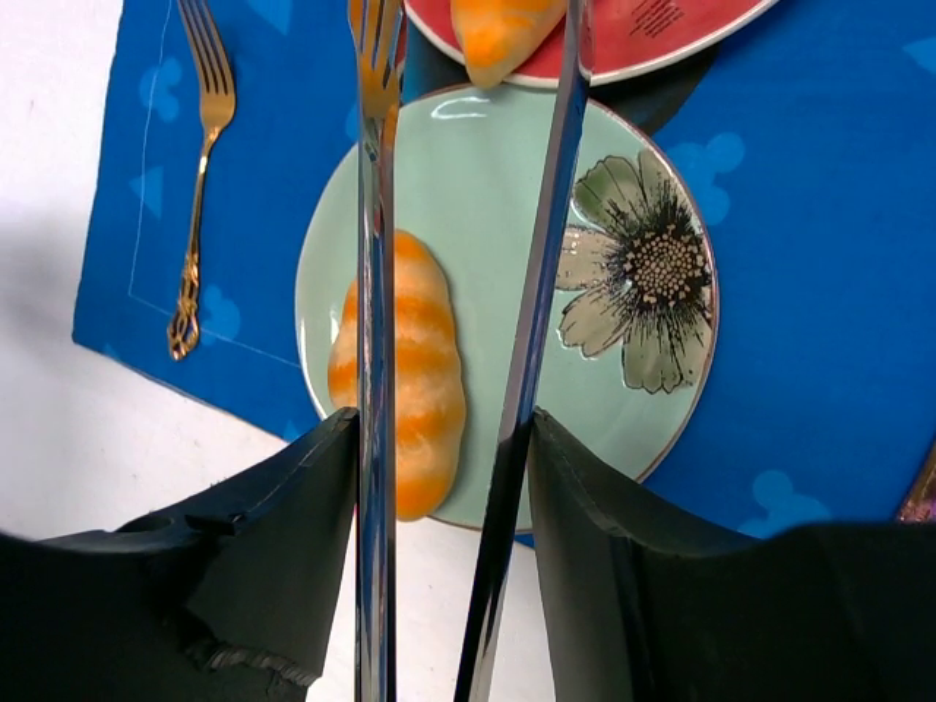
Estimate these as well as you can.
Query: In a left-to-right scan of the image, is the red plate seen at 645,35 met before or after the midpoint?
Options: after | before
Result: after
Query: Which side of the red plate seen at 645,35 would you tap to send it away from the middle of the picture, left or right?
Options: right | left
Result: left
